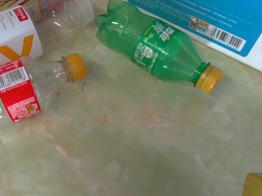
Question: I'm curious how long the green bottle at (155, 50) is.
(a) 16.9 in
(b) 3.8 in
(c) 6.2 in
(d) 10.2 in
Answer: c

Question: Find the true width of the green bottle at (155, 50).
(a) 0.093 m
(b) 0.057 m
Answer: b

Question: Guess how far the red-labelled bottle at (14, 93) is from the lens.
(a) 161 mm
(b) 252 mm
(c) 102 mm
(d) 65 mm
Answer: b

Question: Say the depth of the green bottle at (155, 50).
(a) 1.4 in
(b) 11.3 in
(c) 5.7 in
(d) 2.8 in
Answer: b

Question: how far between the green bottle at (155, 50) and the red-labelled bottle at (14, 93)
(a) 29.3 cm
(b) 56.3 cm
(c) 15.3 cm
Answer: c

